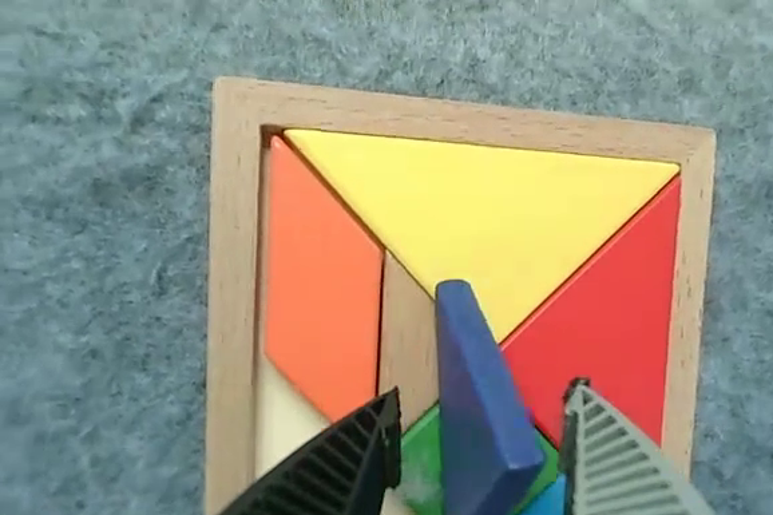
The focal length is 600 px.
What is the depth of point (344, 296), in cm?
13.6
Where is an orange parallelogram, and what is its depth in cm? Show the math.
Position in the image: (321, 293)
Edge pixels: (316, 409), (326, 187)
Size in the image = √((326 − 316)² + (409 − 187)²) = 222 px
Physical size ≈ 5.0 cm
Distance from the camera = focal length × physical size ÷ size in the image = 600 × 5.0 ÷ 222 = 13.5 cm
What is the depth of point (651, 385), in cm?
15.1
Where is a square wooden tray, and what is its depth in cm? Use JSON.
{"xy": [236, 268], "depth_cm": 13.1}
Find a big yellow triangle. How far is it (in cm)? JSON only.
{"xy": [495, 214], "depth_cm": 14.1}
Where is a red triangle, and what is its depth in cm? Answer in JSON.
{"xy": [610, 327], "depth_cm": 14.8}
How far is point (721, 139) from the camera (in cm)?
16.0
